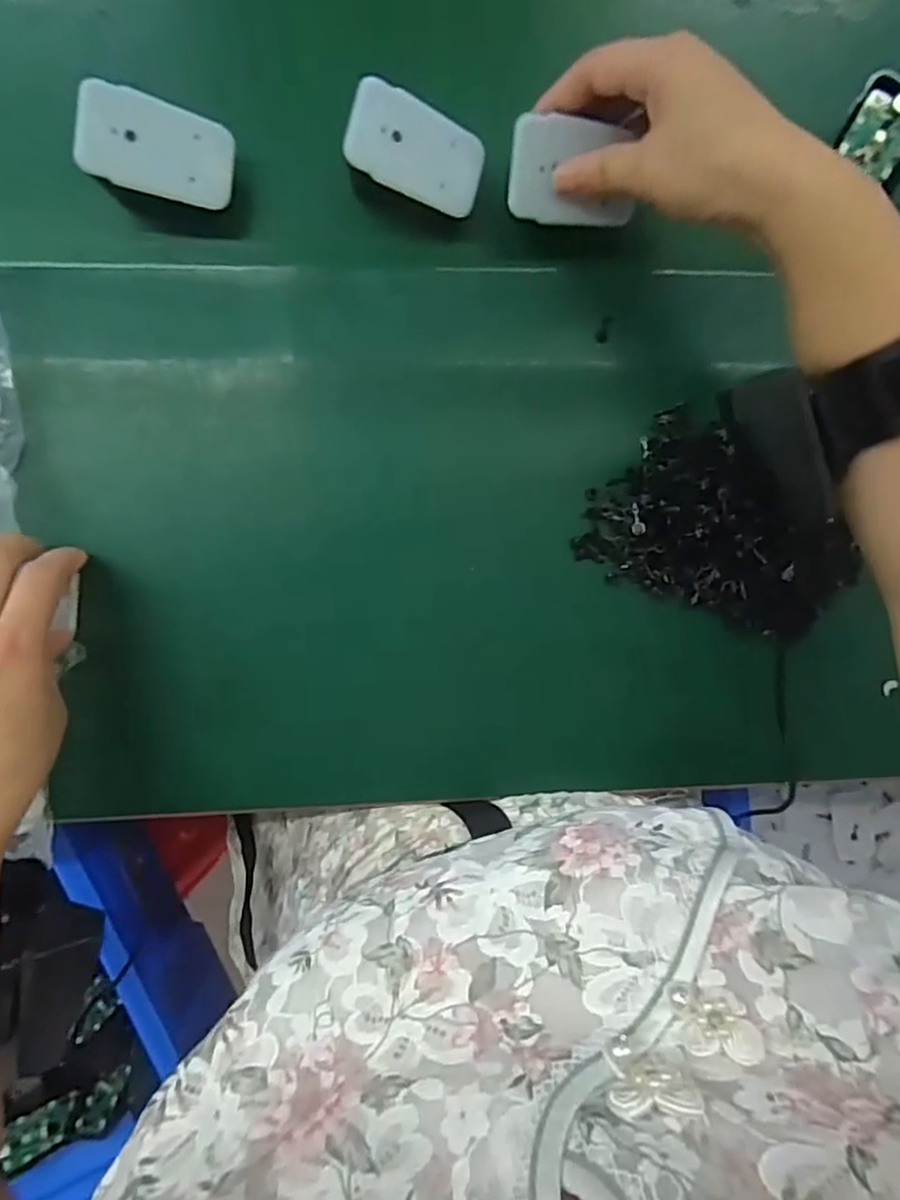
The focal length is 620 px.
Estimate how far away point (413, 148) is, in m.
0.309
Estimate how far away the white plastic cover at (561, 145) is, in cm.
31.1
